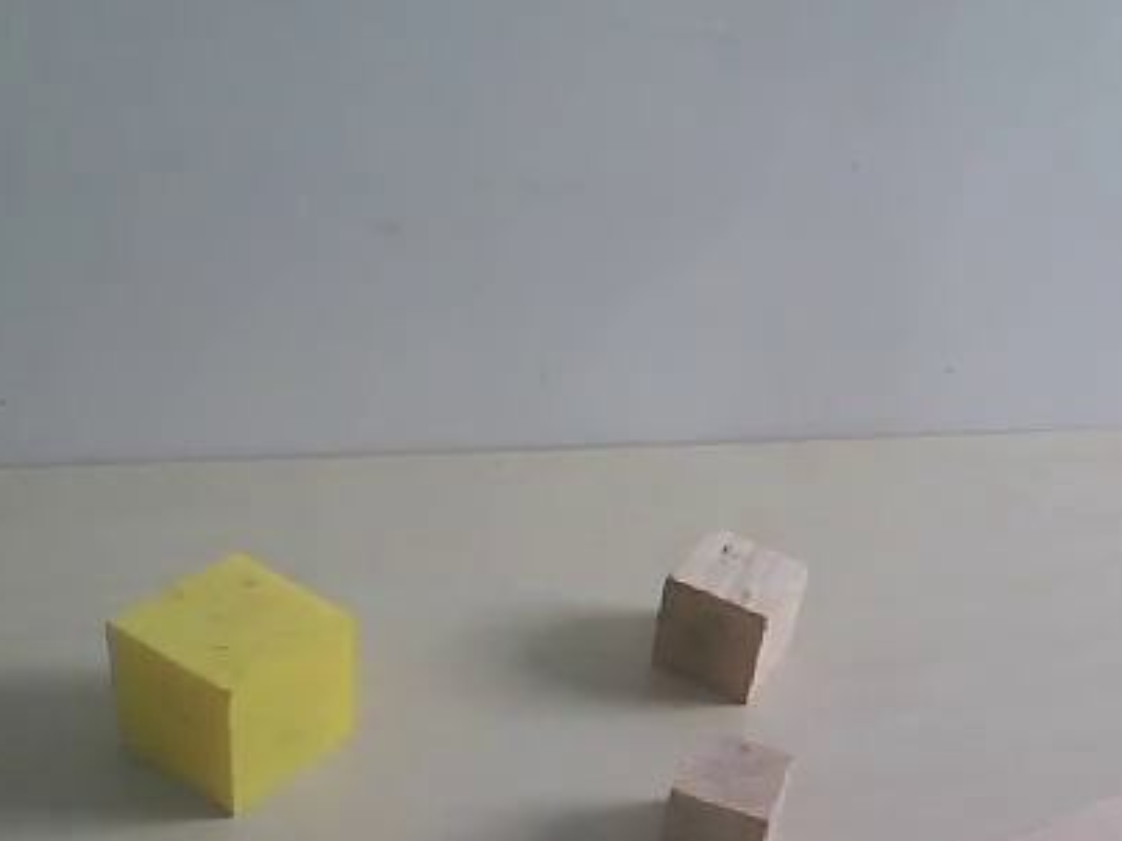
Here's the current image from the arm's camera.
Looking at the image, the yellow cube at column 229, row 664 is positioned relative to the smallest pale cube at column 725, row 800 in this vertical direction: up.
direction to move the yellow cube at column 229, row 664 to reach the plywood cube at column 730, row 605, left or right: right
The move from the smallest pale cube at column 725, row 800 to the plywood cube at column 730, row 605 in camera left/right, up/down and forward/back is 0.1 in to the right, 2.7 in up and 3.4 in forward.
